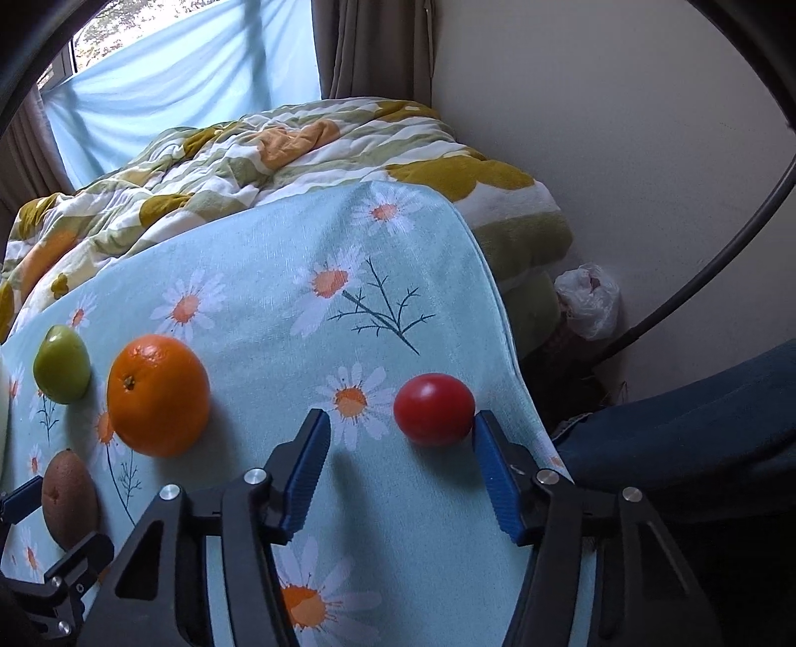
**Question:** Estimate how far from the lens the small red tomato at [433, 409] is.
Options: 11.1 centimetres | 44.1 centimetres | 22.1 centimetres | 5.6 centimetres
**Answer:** 11.1 centimetres

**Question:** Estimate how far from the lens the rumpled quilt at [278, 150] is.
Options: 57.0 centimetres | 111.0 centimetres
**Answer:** 57.0 centimetres

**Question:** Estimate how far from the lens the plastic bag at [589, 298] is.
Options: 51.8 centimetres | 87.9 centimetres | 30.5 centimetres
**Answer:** 51.8 centimetres

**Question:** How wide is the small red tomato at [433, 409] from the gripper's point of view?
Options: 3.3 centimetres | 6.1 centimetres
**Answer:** 3.3 centimetres

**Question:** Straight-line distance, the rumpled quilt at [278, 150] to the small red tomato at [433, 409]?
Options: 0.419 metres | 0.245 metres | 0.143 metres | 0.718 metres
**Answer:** 0.718 metres

